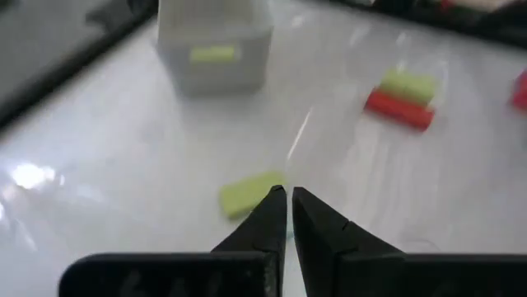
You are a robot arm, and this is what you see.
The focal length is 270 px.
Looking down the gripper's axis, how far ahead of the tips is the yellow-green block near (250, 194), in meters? about 0.122 meters
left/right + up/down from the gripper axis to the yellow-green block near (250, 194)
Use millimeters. 25 millimeters left, 66 millimeters down
